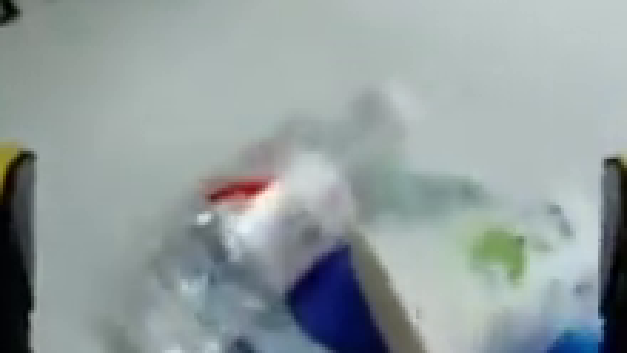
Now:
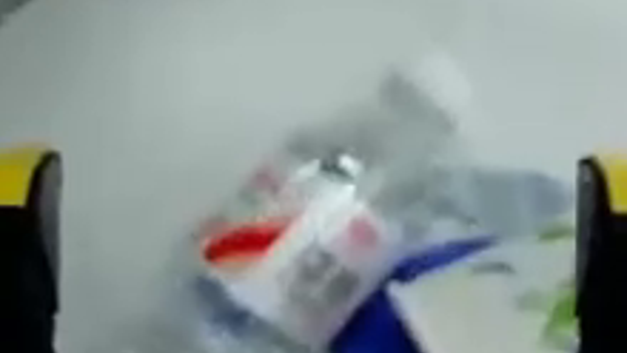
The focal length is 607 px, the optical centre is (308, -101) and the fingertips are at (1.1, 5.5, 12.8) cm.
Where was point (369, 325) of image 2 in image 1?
[326, 286]
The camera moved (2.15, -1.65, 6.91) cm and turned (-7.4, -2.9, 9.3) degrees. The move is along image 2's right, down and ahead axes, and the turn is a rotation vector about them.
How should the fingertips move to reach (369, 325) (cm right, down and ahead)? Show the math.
In image 1: (326, 286)
Lens distortion: too large to triangulate
Depth by eye ~ 17.1 cm
Right of the camera ~ 2.1 cm
Down from the camera ~ 14.8 cm
Offset = (right, down, depth) - fingertips = (2.1, 14.8, 17.1) - (1.1, 5.5, 12.8) = (1.0, 9.3, 4.3) cm
Between the fingers? no
